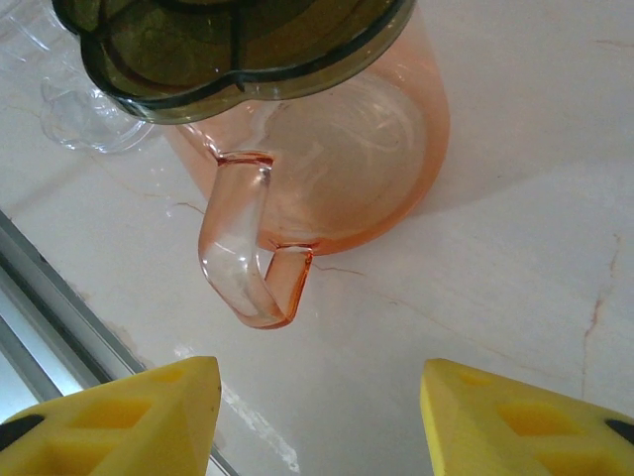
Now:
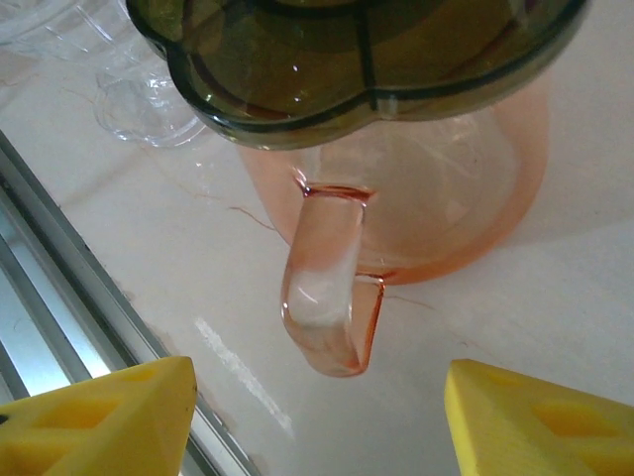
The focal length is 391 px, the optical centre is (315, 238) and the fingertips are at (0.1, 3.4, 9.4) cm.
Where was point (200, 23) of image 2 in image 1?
[113, 15]
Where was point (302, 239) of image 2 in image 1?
[215, 201]
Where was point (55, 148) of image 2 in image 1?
[3, 162]
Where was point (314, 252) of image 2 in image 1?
[224, 211]
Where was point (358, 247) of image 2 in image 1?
[263, 204]
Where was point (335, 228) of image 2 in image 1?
[241, 188]
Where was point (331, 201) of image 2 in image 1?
[239, 166]
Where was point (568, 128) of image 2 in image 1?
[469, 106]
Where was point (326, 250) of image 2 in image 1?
[234, 208]
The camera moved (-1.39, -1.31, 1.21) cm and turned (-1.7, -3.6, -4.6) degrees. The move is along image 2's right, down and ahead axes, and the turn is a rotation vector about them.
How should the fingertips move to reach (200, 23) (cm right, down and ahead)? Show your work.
In image 1: (113, 15)
Lens distortion: small
Corrected for the turn = (113, 15) rotated by (1.7, 3.6, 4.6) degrees = (158, -8)
Shift in x = 158 − 200 = -42 px
Pixels from centre = 158 − 315 = -157 px
Depth = (focal length × move right − pixels from centre × move ahead) ÷ shift = (391 × (-1.39) − (-157) × 1.21) ÷ (-42) = (-543.49 − (-189.97)) ÷ (-42) = -353.52 ÷ (-42) = 8.4 cm
Right of the camera = (x − centre x) × depth ÷ focal length = (200 − 315) × 8.4 ÷ 391 = -2.5 cm
Down from the camera = (y − centre y) × depth ÷ focal length = (23 − 238) × 8.4 ÷ 391 = -4.6 cm
Offset = (right, down, depth) − fingertips = (-2.5, -4.6, 8.4) − (0.1, 3.4, 9.4) = (-2.6, -8.0, -1.0) cm
Is that point where the fingertips would close? no
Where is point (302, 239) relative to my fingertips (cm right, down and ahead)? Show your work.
In image 1: (215, 201)
Lens distortion: small
Corrected for the turn = (215, 201) rotated by (1.7, 3.6, 4.6) degrees = (244, 183)
Shift in x = 244 − 302 = -58 px
Pixels from centre = 244 − 315 = -71 px
Depth = (focal length × move right − pixels from centre × move ahead) ÷ shift = (391 × (-1.39) − (-71) × 1.21) ÷ (-58) = (-543.49 − (-85.91)) ÷ (-58) = -457.58 ÷ (-58) = 7.9 cm
Right of the camera = (x − centre x) × depth ÷ focal length = (302 − 315) × 7.9 ÷ 391 = -0.3 cm
Down from the camera = (y − centre y) × depth ÷ focal length = (239 − 238) × 7.9 ÷ 391 = 0.0 cm
Offset = (right, down, depth) − fingertips = (-0.3, 0.0, 7.9) − (0.1, 3.4, 9.4) = (-0.4, -3.4, -1.5) cm
Is that point where the fingertips would close? no
